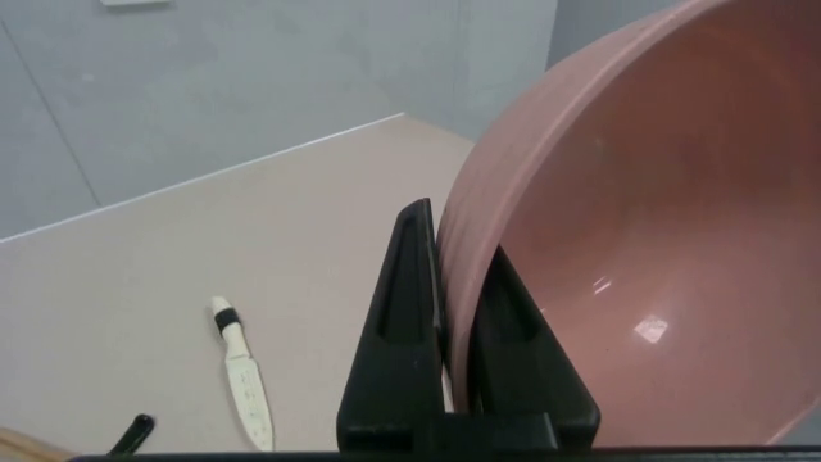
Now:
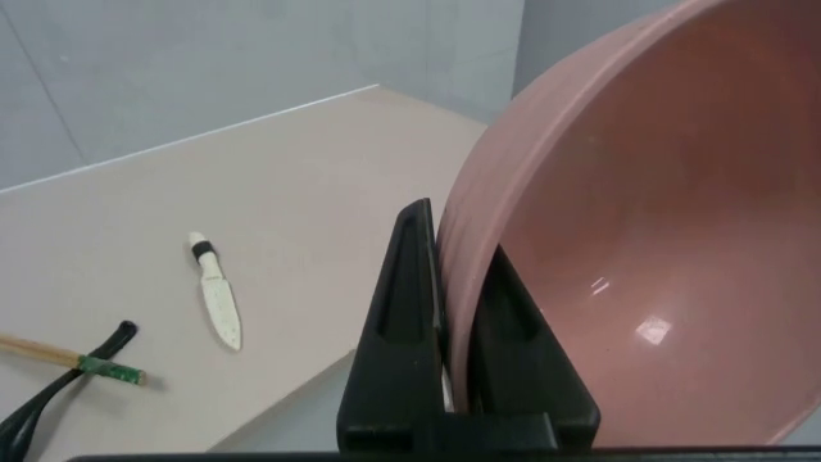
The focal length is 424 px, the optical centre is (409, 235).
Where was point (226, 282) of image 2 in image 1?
[253, 363]
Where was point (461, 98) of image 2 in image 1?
[482, 124]
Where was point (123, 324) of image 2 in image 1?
[138, 418]
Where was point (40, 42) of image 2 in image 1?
[53, 84]
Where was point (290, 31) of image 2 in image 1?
[313, 63]
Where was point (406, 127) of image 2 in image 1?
[432, 163]
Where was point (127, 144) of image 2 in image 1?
[141, 185]
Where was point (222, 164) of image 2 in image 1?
[241, 208]
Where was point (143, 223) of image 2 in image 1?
[158, 282]
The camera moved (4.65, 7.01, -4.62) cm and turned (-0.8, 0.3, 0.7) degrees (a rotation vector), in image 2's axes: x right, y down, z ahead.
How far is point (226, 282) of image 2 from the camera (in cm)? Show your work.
Match in image 1: (253, 363)
Lens distortion: small
Corrected for the turn = (253, 363) rotated by (0.8, -0.3, -0.7) degrees = (253, 359)
Parallax in y = 359 - 282 = 77 px
Pixels from centre = 359 - 235 = 124 px
Depth = (focal length × move down - pixels from centre × move ahead) / parallax = (424 × 7.01 - 124 × (-4.62)) / 77 = (2972.24 - (-572.88)) / 77 = 3545.12 / 77 = 46.0 cm
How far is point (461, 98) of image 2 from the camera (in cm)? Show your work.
Match in image 1: (482, 124)
Lens distortion: small
Corrected for the turn = (482, 124) rotated by (0.8, -0.3, -0.7) degrees = (479, 117)
Parallax in y = 117 - 98 = 19 px
Pixels from centre = 117 - 235 = -118 px
Depth = (focal length × move down - pixels from centre × move ahead) / parallax = (424 × 7.01 - (-118) × (-4.62)) / 19 = (2972.24 - 545.16) / 19 = 2427.08 / 19 = 127.7 cm
